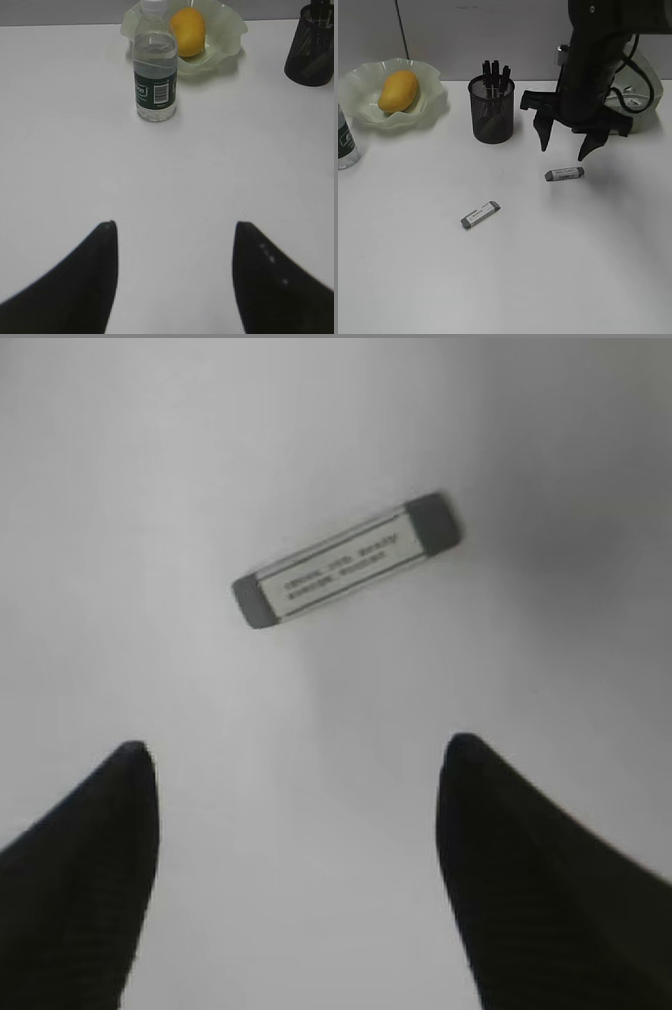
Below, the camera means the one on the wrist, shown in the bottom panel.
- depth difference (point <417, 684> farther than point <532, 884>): 4.6 in
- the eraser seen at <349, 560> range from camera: 7.0 in
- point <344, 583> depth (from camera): 7.1 in
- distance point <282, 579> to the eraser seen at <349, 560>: 0.7 in
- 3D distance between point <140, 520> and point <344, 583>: 2.4 in
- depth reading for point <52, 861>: 3.2 in
